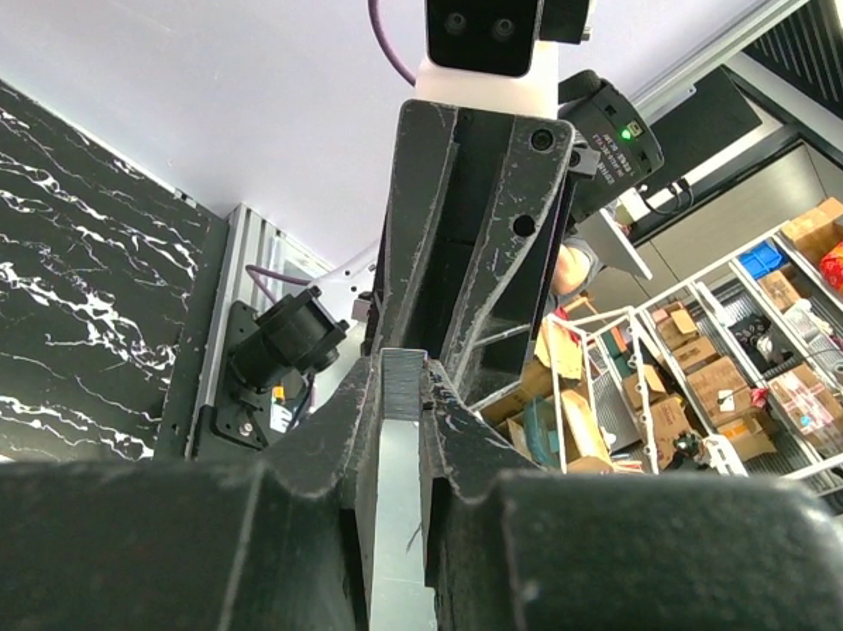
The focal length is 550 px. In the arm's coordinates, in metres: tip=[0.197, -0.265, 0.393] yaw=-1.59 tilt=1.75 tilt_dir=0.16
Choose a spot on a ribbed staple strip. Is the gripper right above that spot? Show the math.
Ribbed staple strip: pixel (402, 385)
Spot straight below the gripper: (396, 369)
Error right in the image ≈ 0.004 m
Error up in the image ≈ -0.002 m
Image right, in the arm's axes = (cos(yaw), sin(yaw)) = (cos(-1.59), sin(-1.59)) = (-0.019, -1.000)
Image up, in the arm's axes = (-sin(yaw), cos(yaw)) = (1.000, -0.019)
Move = error right * image right + error up * image up = 0.004 * (-0.019, -1.000) + (-0.002) * (1.000, -0.019) = (-0.002, -0.004) m
Goal = tip + move = (0.197, -0.265) + (-0.002, -0.004) = (0.195, -0.269) m
Distance to move = sqrt((-0.002)^2 + (-0.004)^2) = 0.004 m
Lined up (within 0.02 m)? 0.004 < 0.02, so yes
